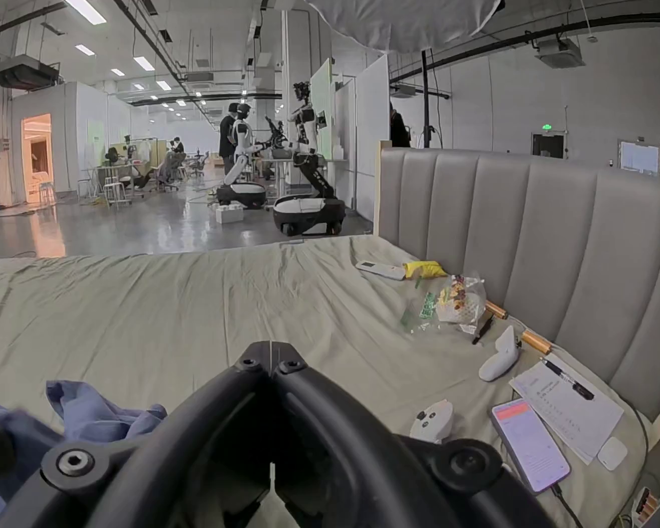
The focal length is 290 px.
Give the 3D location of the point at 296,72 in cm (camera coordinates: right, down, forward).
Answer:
(-54.7, -394.3, 497.2)

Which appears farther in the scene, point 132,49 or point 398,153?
point 132,49

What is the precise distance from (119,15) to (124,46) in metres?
1.41

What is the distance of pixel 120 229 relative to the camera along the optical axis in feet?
9.66

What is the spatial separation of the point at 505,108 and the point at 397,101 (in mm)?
3368

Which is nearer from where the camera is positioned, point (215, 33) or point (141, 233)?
point (141, 233)

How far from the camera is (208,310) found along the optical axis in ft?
1.97

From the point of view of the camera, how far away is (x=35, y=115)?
11.559ft

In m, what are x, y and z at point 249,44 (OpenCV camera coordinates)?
(-1.922, -5.799, 5.801)

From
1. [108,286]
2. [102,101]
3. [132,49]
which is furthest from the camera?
[102,101]

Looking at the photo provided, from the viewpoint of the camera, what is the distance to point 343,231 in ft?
9.83

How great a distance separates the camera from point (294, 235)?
9.147 feet

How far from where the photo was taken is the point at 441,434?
0.31 meters

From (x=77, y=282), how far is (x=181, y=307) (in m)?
0.40

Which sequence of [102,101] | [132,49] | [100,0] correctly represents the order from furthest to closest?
[102,101], [132,49], [100,0]

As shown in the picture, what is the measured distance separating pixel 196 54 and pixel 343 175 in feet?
19.82

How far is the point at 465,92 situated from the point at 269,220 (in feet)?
23.68

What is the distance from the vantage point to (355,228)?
3.07 m

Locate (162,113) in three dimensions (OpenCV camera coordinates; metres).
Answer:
(-4.146, -3.781, 5.588)

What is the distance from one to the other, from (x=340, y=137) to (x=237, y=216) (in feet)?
6.05

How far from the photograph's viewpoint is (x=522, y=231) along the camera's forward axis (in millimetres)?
540

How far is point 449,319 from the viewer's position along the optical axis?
57.5 cm

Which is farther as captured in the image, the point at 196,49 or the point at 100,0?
the point at 196,49
